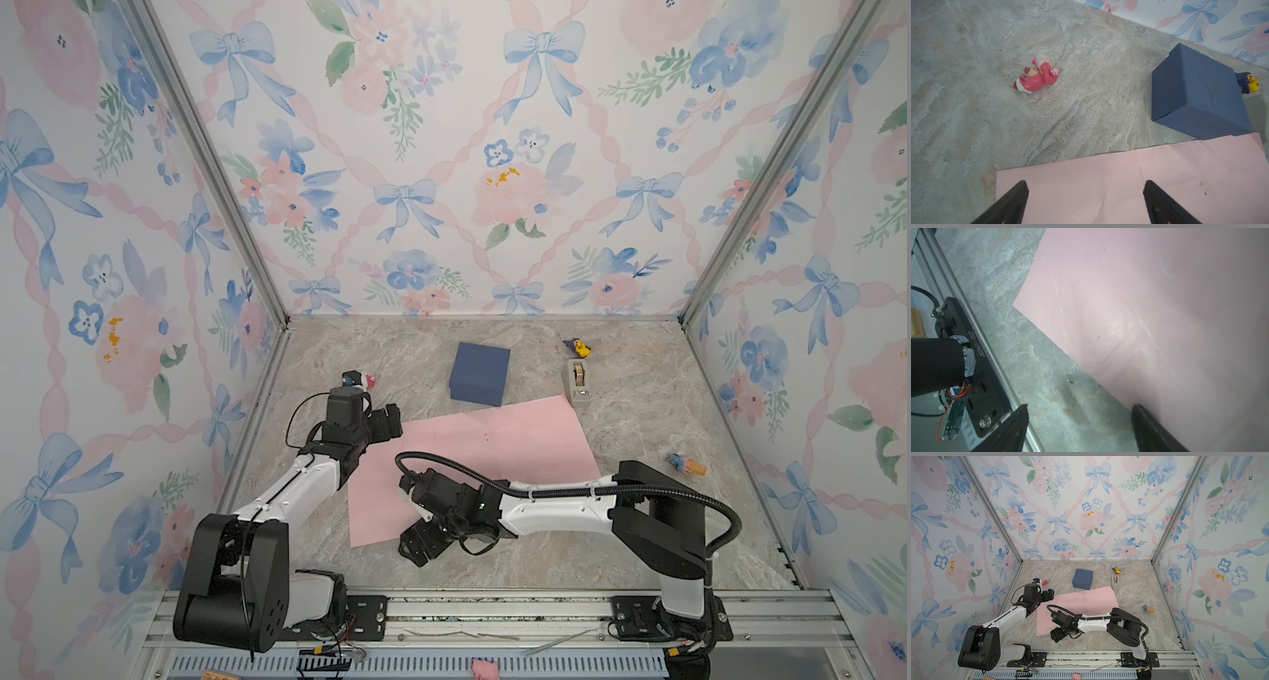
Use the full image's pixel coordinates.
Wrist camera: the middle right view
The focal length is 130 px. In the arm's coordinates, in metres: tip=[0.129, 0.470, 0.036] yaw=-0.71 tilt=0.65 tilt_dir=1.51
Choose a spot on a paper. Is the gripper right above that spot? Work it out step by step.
Paper: at (1143, 305)
Going straight down, the gripper lands at: (1088, 401)
Offset right in the picture ≈ 0.045 m
Offset up in the picture ≈ 0.075 m
Picture right, in the arm's axes = (cos(yaw), sin(yaw)) = (cos(-0.71), sin(-0.71)) = (0.758, -0.652)
Picture up, in the arm's axes = (-sin(yaw), cos(yaw)) = (0.652, 0.758)
Move = offset right × picture right + offset up × picture up = 0.045 × (0.758, -0.652) + 0.075 × (0.652, 0.758) = (0.083, 0.028) m
New position = tip + move = (0.129, 0.470) + (0.083, 0.028) = (0.212, 0.498) m
Length of the move = √(0.083² + 0.028²) = 0.088 m
Lined up (within 0.02 m)? 0.088 ≥ 0.02, so no
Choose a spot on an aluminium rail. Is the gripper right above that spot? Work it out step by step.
Aluminium rail: at (967, 306)
Going straight down, the gripper lands at: (1088, 401)
Offset right in the picture ≈ -0.194 m
Offset up in the picture ≈ 0.103 m
Picture right, in the arm's axes = (cos(yaw), sin(yaw)) = (cos(-0.71), sin(-0.71)) = (0.758, -0.652)
Picture up, in the arm's axes = (-sin(yaw), cos(yaw)) = (0.652, 0.758)
Move = offset right × picture right + offset up × picture up = -0.194 × (0.758, -0.652) + 0.103 × (0.652, 0.758) = (-0.080, 0.205) m
New position = tip + move = (0.129, 0.470) + (-0.080, 0.205) = (0.049, 0.675) m
Length of the move = √((-0.080)² + 0.205²) = 0.220 m
Lined up (within 0.02 m)? 0.220 ≥ 0.02, so no
